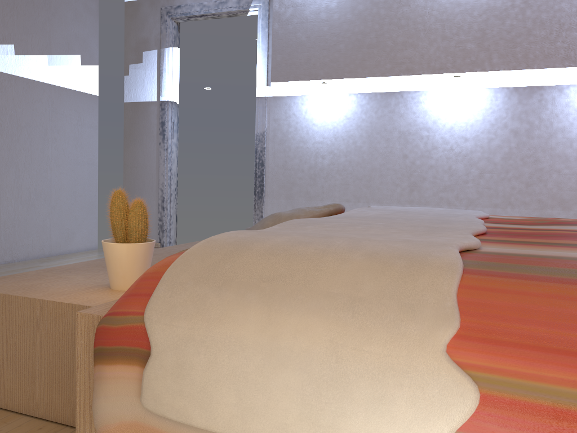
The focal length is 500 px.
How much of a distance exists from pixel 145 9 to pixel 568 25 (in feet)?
11.0

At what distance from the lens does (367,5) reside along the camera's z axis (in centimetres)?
351

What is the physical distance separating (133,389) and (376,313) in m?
0.42

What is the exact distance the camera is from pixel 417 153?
3.65m

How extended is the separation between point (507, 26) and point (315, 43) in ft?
4.24

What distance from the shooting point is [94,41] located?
4.17 meters

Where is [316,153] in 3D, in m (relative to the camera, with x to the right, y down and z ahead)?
(0.22, -0.49, 3.93)

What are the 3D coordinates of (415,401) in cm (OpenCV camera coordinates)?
(16, 24, 65)

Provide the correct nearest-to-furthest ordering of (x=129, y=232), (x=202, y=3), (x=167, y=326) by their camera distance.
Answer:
(x=167, y=326)
(x=129, y=232)
(x=202, y=3)

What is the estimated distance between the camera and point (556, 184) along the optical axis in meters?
3.33

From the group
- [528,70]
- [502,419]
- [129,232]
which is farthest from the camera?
[528,70]

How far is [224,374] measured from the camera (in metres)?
0.74

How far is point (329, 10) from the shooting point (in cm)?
360

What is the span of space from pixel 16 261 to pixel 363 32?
2.96 metres

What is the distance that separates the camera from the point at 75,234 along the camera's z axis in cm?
408

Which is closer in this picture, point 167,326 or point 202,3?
point 167,326

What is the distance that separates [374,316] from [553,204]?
312 centimetres

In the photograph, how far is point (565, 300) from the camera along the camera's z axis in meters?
0.67

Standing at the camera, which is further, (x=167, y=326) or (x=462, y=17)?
(x=462, y=17)

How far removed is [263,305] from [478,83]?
3.22m

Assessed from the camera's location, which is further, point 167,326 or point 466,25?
point 466,25

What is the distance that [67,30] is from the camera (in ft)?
12.8

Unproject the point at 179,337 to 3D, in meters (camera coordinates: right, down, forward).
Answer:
(-0.17, 0.19, 0.77)
